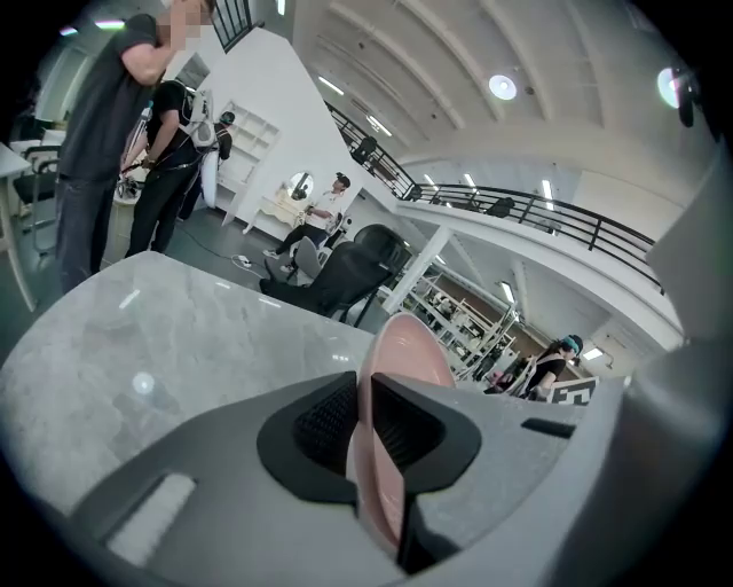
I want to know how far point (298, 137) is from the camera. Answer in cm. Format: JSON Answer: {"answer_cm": 227.4}
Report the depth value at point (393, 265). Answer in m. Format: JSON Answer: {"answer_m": 0.909}
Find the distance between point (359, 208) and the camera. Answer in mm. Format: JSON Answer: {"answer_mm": 4786}
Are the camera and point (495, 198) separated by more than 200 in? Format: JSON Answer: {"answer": false}
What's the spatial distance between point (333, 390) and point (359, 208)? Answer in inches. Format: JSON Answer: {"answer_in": 208.7}
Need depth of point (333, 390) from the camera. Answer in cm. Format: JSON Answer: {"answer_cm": 8.0}
